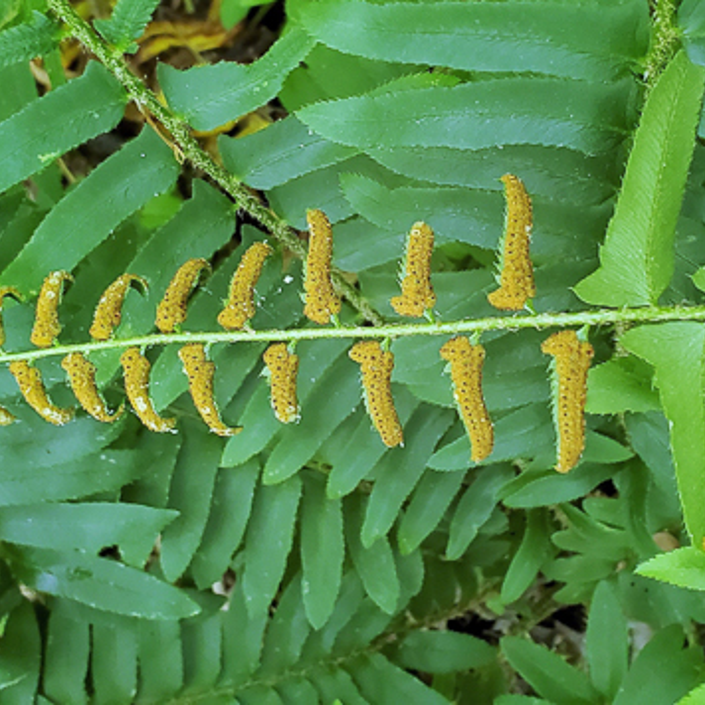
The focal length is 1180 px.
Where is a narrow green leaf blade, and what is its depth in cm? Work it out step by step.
Pixel: (478, 113)
Edge pixels: (300, 117), (624, 109)
Size in the image = √((624 − 300)² + (117 − 109)²) = 324 px
Real size ≈ 4.6 cm
Distance from the camera = focal length × real size / size in the image = 1180 × 4.6 / 324 = 16.8 cm
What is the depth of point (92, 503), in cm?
22.4
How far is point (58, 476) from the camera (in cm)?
22.3
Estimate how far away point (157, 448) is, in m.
0.23
